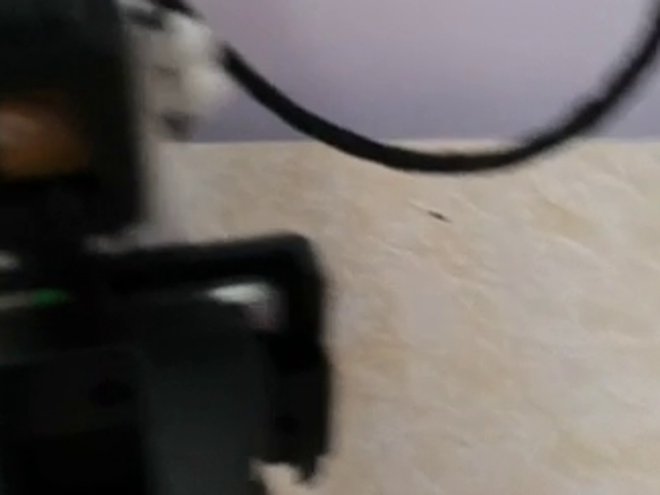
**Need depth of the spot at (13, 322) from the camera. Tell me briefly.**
Somewhere near 174 mm.

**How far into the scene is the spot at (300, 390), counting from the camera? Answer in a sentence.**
Its depth is about 196 mm.

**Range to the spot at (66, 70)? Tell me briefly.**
118 mm.

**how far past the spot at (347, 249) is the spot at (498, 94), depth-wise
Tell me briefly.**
Approximately 142 mm.

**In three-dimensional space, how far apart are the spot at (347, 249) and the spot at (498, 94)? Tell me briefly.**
Straight line: 215 mm.

